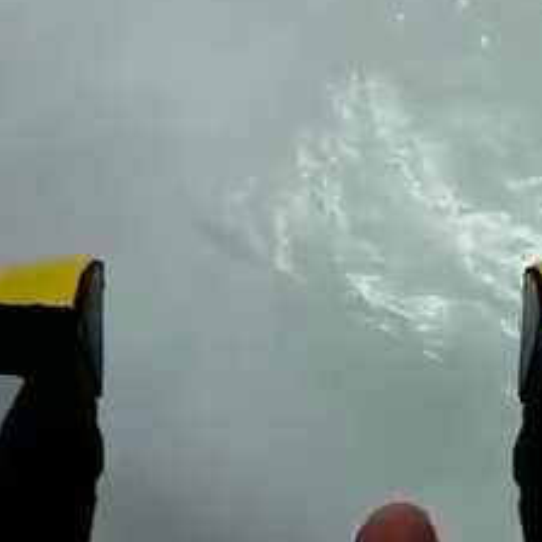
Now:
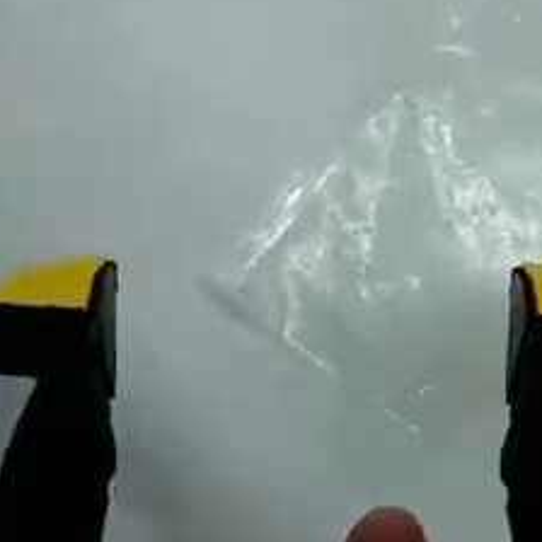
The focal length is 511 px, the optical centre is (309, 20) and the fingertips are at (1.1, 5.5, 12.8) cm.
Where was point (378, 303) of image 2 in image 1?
[365, 297]
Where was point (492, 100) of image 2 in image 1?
[456, 99]
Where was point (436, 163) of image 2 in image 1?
[409, 160]
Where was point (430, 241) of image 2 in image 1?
[405, 228]
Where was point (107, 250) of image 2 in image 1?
[96, 252]
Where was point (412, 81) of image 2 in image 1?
[382, 87]
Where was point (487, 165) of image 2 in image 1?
[455, 160]
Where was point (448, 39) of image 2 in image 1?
[412, 49]
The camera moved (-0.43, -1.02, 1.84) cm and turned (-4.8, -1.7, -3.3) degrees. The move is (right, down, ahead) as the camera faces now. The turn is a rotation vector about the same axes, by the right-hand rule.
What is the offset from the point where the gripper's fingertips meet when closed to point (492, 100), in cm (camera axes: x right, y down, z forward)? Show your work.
In image 1: (456, 99)
Lens distortion: small
Corrected for the turn = (456, 99) rotated by (4.8, 1.7, 3.3) degrees = (467, 65)
Shift in y = 65 − 100 = -35 px
Pixels from centre = 65 − 20 = 45 px
Depth = (focal length × move down − pixels from centre × move ahead) ÷ shift = (511 × (-1.02) − 45 × 1.84) ÷ (-35) = (-521.22 − 82.8) ÷ (-35) = -604.02 ÷ (-35) = 17.3 cm
Right of the camera ≈ 6.5 cm
Down from the camera ≈ 2.9 cm
Offset = (right, down, depth) − fingertips = (6.5, 2.9, 17.3) − (1.1, 5.5, 12.8) = (5.4, -2.6, 4.5) cm
Would closing now pinch that exact spot? no
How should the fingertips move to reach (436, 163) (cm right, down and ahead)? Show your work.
In image 1: (409, 160)
Lens distortion: small
Corrected for the turn = (409, 160) rotated by (4.8, 1.7, 3.3) degrees = (416, 121)
Shift in y = 121 − 163 = -42 px
Pixels from centre = 121 − 20 = 101 px
Depth = (focal length × move down − pixels from centre × move ahead) ÷ shift = (511 × (-1.02) − 101 × 1.84) ÷ (-42) = (-521.22 − 185.84) ÷ (-42) = -707.06 ÷ (-42) = 16.8 cm
Right of the camera ≈ 4.4 cm
Down from the camera ≈ 4.9 cm
Offset = (right, down, depth) − fingertips = (4.4, 4.9, 16.8) − (1.1, 5.5, 12.8) = (3.3, -0.6, 4.0) cm
Would closing now pinch that exact spot? no
